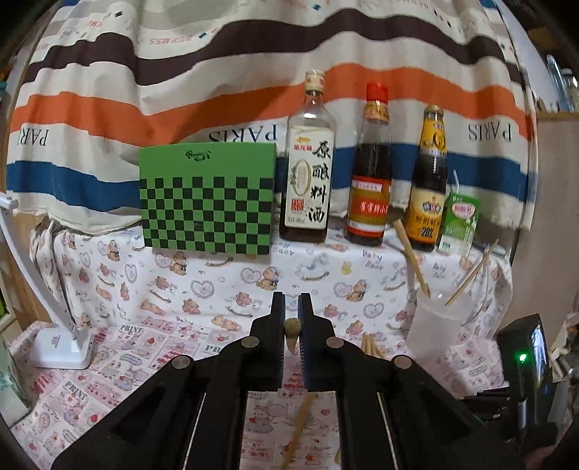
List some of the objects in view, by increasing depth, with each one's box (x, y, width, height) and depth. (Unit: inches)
wooden stick: [281, 392, 34, 78], 7.6 in
green checkered box: [139, 142, 137, 113], 9.4 in
white plastic cup: [406, 289, 68, 70], 9.7 in
clear glass bottle: [279, 70, 57, 173], 10.7 in
wooden stick: [393, 219, 38, 79], 11.5 in
yellow labeled sauce bottle: [405, 105, 42, 147], 11.7 in
clear glass bottle: [344, 82, 48, 164], 11.8 in
green drink carton: [438, 192, 42, 65], 11.9 in

